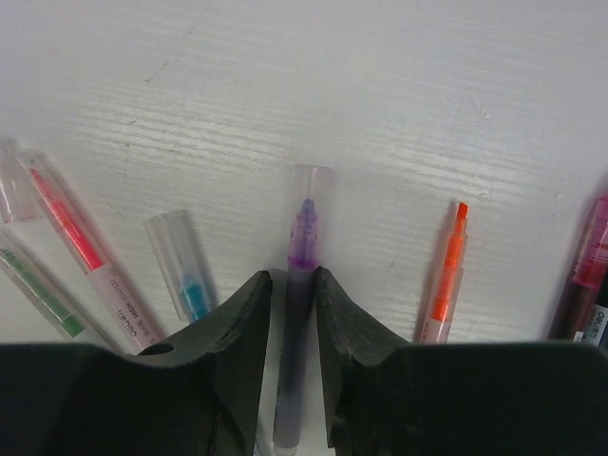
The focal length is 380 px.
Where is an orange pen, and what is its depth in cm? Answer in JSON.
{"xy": [435, 332], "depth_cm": 14.6}
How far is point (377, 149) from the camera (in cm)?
14.2
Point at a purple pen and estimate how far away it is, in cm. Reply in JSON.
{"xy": [313, 180], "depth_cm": 14.4}
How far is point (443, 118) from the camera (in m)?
0.139
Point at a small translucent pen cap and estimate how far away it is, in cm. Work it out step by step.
Location: (172, 237)
Edge pixels: (162, 273), (199, 260)
Size in pixels = √((199 − 162)² + (273 − 260)²) = 39 px
Physical size ≈ 1.6 cm
Depth = focal length × physical size ÷ size in pixels = 380 × 1.6 ÷ 39 = 15.6 cm
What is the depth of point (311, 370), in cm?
15.5
